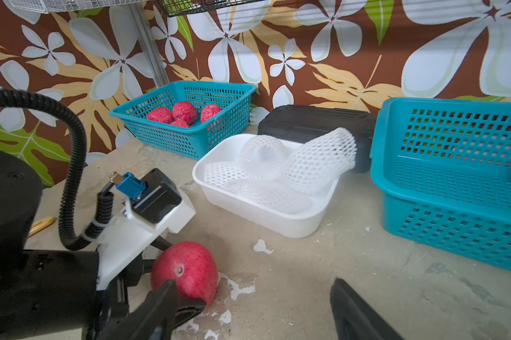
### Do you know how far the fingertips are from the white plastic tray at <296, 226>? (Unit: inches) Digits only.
7.5

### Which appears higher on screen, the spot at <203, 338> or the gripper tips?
the gripper tips

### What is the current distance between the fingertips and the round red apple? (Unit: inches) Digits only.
6.2

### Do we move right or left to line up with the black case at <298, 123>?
right

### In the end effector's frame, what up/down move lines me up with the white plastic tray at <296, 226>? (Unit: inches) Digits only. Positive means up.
-3.6

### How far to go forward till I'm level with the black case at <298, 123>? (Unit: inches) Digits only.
14.7

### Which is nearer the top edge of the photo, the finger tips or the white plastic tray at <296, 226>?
the white plastic tray at <296, 226>

